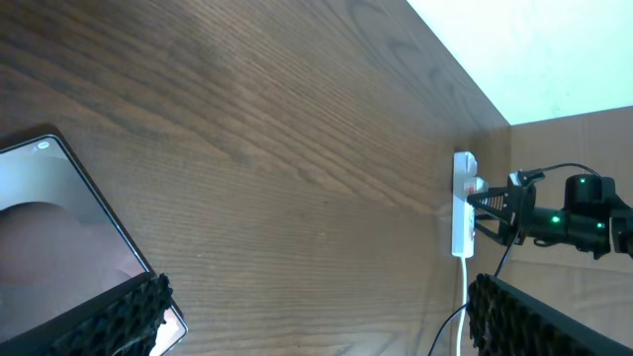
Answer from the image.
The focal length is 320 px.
I need to know which of pixel (75, 136) and pixel (270, 216) is farther from the camera.
Checking pixel (75, 136) against pixel (270, 216), the farther from the camera turns out to be pixel (270, 216).
Please report the distance between the lens and pixel (27, 24).
From the lens, pixel (27, 24) is about 7.4 inches away.
Pixel (24, 75) — depth?
Along the camera's viewing axis, pixel (24, 75) is 7.3 inches out.
Estimate how far from the lens pixel (505, 21) is.
From the viewpoint of this photo, pixel (505, 21) is 22.6 inches away.
Can you tell if pixel (21, 284) is more than 10 inches away from the camera?
No.
Looking at this photo, what's the depth of pixel (605, 20)?
Pixel (605, 20) sits 21.7 inches from the camera.
